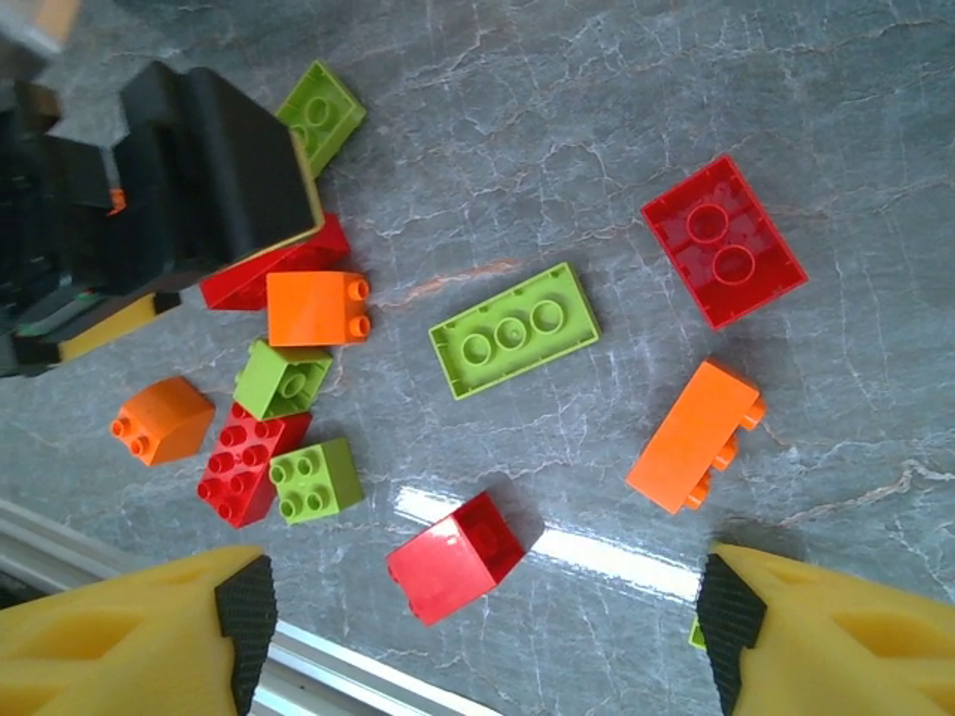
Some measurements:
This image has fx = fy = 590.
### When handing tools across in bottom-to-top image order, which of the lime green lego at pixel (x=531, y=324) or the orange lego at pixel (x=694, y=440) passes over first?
The orange lego

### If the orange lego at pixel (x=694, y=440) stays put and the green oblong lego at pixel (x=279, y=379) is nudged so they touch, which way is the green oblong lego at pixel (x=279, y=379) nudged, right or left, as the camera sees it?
Right

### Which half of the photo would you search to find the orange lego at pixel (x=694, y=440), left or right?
Right

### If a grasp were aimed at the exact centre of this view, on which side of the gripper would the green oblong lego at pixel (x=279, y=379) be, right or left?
Left

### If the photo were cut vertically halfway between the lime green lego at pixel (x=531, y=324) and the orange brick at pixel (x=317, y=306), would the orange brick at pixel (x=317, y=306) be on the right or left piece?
Left

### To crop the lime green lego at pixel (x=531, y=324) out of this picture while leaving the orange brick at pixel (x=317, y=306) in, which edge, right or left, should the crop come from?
Right

